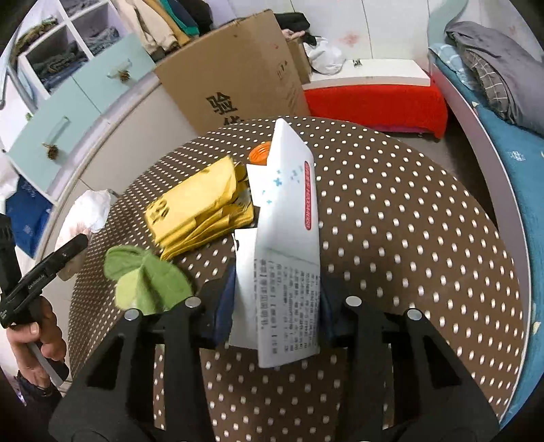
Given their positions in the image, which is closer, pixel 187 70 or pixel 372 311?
pixel 372 311

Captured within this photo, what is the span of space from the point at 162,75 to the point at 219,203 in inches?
31.69

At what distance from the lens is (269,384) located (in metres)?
0.09

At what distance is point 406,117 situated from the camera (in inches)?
33.44

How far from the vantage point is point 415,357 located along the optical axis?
0.136ft

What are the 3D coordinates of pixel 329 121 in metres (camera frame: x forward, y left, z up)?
(0.198, -0.058, 0.091)

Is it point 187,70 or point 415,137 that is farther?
point 415,137

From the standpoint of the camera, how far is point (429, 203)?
11.7cm

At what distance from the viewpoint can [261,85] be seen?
0.61 metres

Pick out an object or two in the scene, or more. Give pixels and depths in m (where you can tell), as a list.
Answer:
- green wrapper (146, 275): 0.144 m
- flattened white box (286, 245)
- orange bottle cap (260, 153): 0.190 m

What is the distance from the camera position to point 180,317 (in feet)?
0.21

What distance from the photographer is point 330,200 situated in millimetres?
149

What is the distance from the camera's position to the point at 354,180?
0.493ft

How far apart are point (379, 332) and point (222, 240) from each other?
0.13m

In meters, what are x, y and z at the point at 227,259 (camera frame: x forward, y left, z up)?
(0.152, 0.035, -0.037)

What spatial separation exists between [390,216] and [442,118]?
3.700ft

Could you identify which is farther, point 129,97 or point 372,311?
point 129,97

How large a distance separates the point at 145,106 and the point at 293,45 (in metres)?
0.71
